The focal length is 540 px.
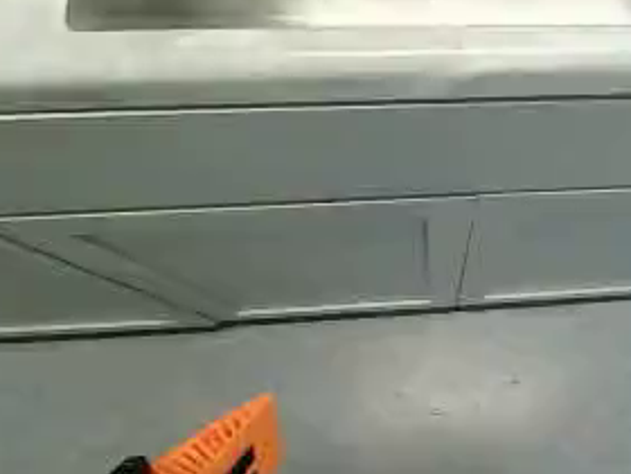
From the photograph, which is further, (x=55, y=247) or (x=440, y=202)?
(x=55, y=247)

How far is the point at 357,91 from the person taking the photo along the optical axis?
0.340 m

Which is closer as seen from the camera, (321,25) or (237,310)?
(321,25)

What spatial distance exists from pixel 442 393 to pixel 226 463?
96.4 cm

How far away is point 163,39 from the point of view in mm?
355

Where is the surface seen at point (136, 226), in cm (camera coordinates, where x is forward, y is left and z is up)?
(59.1, 16.1, 0.7)

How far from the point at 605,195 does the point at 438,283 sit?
0.407 meters

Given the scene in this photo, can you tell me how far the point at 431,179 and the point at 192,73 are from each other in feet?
0.663

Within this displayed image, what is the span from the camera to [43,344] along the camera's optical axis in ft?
4.069

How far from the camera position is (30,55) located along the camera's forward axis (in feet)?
1.208

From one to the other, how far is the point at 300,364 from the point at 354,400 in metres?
0.131

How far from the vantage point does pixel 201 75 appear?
0.348 metres

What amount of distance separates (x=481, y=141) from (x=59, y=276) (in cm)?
58.9

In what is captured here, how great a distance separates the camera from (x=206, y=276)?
802mm

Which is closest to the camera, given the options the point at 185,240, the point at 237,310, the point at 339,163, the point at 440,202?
the point at 339,163

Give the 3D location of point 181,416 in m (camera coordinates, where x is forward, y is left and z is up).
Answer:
(1.141, 0.246, -0.347)

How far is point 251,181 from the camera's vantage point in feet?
1.573

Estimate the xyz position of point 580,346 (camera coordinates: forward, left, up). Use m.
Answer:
(1.015, -0.536, -0.226)

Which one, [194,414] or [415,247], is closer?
[415,247]

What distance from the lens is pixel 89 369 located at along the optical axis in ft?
3.960

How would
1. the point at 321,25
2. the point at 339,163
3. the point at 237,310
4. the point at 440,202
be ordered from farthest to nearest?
the point at 237,310
the point at 440,202
the point at 339,163
the point at 321,25

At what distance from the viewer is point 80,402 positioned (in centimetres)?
119.0

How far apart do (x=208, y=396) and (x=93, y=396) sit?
0.213 metres
